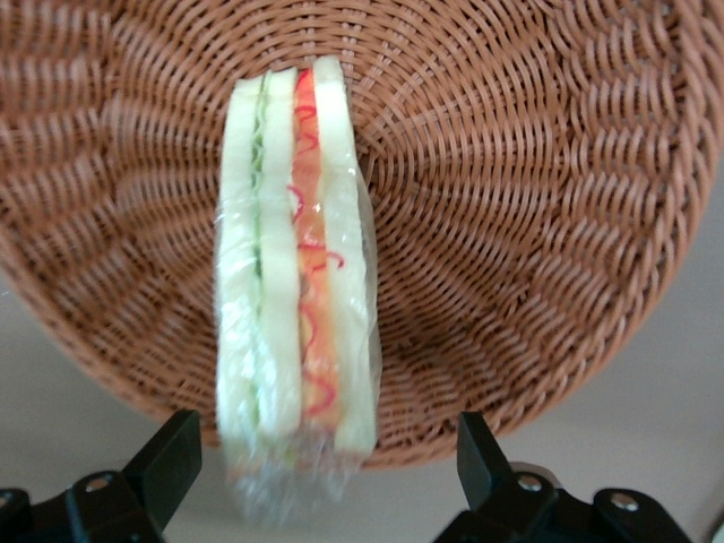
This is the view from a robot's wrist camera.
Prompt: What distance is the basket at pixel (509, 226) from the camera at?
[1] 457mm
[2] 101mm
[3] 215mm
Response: [3] 215mm

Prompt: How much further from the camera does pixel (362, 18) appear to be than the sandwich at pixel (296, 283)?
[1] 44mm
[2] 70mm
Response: [1] 44mm

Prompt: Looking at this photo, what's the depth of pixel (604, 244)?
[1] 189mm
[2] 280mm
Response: [1] 189mm

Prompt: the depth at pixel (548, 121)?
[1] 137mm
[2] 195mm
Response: [2] 195mm

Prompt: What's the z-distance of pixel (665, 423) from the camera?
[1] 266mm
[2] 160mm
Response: [1] 266mm

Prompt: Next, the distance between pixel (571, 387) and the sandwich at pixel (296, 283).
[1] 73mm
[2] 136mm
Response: [2] 136mm

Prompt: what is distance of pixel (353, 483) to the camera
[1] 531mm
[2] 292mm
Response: [2] 292mm

